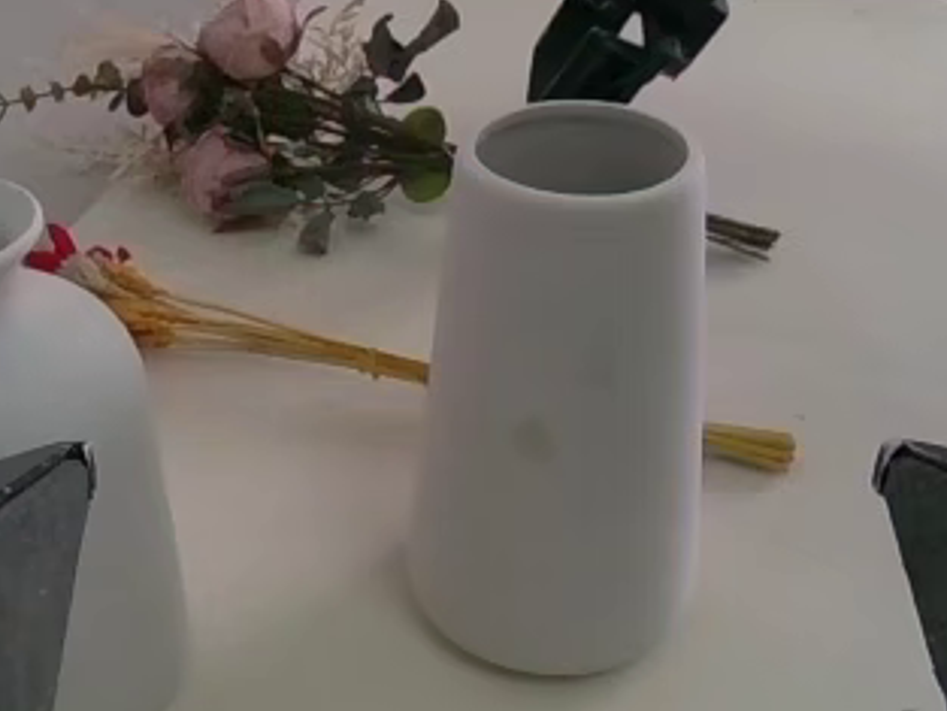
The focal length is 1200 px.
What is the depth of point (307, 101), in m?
0.53
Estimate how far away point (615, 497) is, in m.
0.29
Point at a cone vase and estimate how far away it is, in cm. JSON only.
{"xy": [564, 385], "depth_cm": 27.5}
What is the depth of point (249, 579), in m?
0.36
